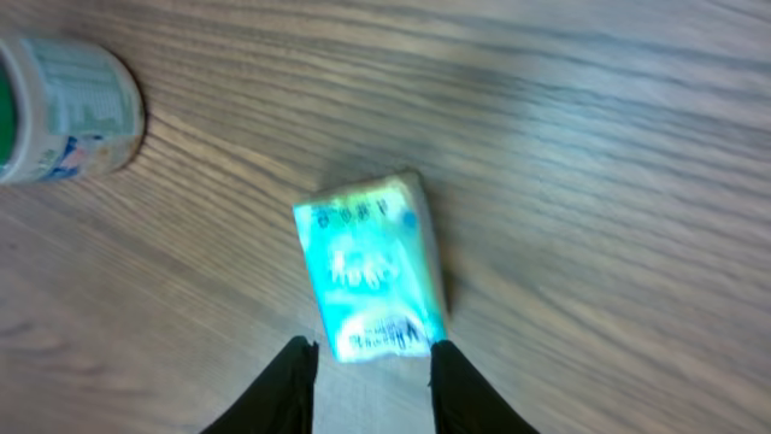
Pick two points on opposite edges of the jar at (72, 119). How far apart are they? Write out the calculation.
Real span: about 5.9 cm
Endpoints: (72, 41), (72, 176)
Span in the image = 176 - 41 = 135 px
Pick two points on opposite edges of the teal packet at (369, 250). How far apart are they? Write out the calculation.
Real span: about 7.1 cm
Endpoints: (354, 185), (394, 354)
Span in the image = sqrt((394 - 354)^2 + (354 - 185)^2) = 174 px
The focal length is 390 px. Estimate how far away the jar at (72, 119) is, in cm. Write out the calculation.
Distance from the camera = focal length * real span / span in the image = 390 * 5.9 / 135 = 17.0 cm
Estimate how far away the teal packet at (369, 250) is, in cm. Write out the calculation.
Distance from the camera = focal length * real span / span in the image = 390 * 7.1 / 174 = 15.9 cm
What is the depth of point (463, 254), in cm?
17.5
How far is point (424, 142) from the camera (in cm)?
17.0
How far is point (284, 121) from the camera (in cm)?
18.3
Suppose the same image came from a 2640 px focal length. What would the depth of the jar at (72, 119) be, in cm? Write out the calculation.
Distance from the camera = focal length * real span / span in the image = 2640 * 5.9 / 135 = 115.4 cm
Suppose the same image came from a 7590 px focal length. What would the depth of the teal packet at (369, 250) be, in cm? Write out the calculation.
Distance from the camera = focal length * real span / span in the image = 7590 * 7.1 / 174 = 309.7 cm
